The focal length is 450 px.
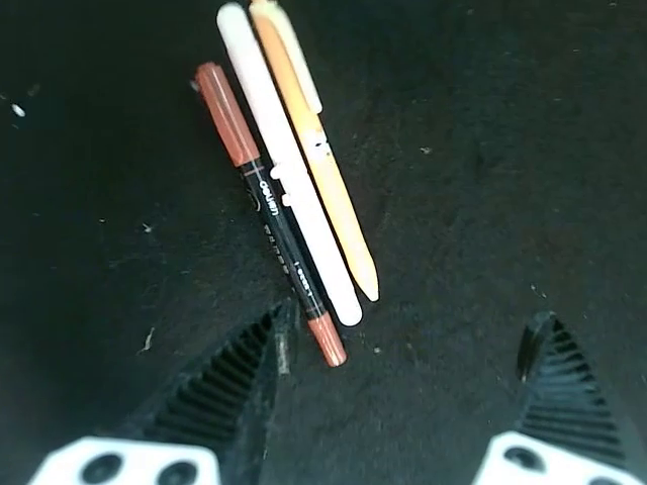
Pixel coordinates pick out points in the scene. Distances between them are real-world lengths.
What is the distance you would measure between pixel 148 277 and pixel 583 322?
22.0cm

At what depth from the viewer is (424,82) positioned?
211 millimetres

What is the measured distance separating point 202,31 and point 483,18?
0.418ft

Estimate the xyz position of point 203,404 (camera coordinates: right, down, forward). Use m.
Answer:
(-0.026, 0.032, 0.091)

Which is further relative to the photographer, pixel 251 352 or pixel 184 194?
pixel 184 194

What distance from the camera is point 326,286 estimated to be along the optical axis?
20.8cm

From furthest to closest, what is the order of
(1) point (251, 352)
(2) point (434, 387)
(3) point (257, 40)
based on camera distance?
(2) point (434, 387) → (3) point (257, 40) → (1) point (251, 352)

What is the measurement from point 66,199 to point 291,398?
0.13 meters

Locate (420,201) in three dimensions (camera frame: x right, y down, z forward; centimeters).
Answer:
(4.0, -2.0, 21.8)

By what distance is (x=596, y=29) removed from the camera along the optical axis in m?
0.23

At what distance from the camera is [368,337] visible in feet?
0.73

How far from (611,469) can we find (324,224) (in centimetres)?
14.4

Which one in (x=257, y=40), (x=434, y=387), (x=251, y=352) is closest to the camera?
(x=251, y=352)

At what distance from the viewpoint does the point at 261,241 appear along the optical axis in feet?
0.68

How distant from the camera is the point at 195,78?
190 mm

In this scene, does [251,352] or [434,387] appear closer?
[251,352]

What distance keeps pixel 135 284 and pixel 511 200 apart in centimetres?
18.0

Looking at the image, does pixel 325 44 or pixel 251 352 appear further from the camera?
pixel 325 44

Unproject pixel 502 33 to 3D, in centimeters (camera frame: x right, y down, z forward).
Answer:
(7.9, -9.9, 21.6)

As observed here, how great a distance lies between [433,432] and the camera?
23.5cm

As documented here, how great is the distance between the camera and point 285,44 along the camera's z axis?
0.18 metres

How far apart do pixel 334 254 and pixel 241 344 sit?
101 mm

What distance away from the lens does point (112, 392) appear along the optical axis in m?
0.20
